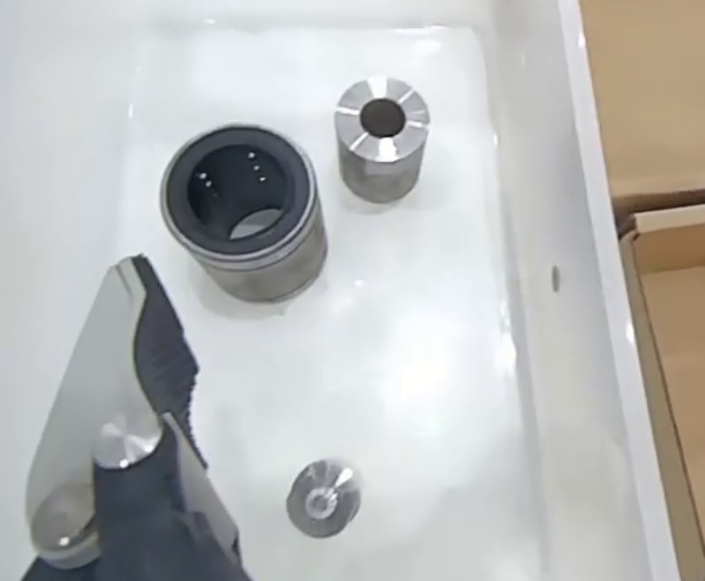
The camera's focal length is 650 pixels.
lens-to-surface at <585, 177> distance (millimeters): 203
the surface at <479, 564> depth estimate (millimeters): 272
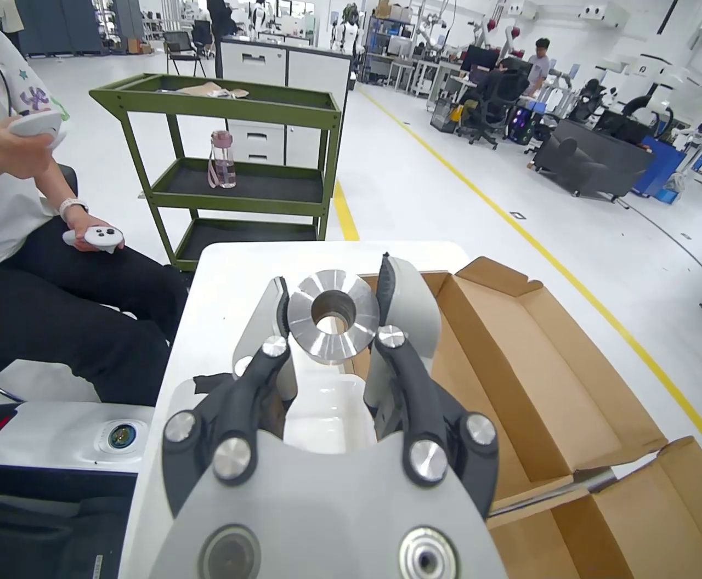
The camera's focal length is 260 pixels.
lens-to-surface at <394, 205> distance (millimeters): 2007
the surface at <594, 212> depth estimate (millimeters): 2586
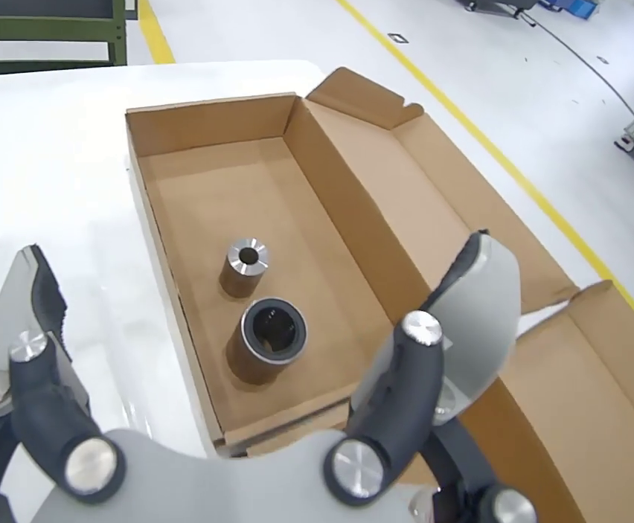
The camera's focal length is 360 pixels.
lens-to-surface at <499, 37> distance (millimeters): 2858
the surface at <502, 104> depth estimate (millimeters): 2203
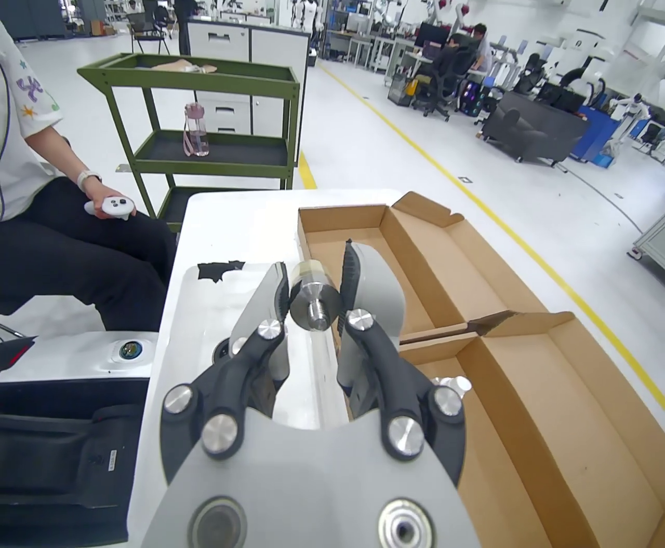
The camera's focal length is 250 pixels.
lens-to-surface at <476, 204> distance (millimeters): 2047
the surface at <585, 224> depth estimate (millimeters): 2149
